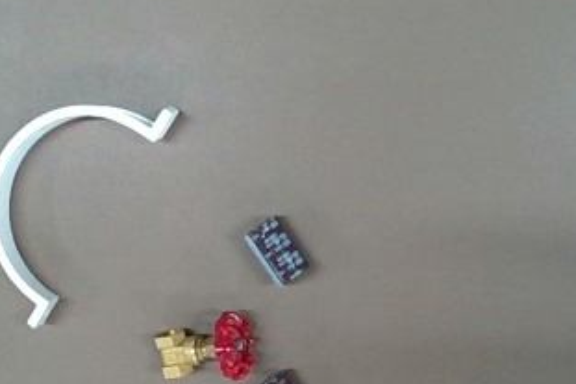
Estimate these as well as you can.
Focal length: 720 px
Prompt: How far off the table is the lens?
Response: about 55.0 cm

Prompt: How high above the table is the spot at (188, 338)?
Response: about 1.7 cm

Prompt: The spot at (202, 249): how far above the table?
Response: about 0.0 cm

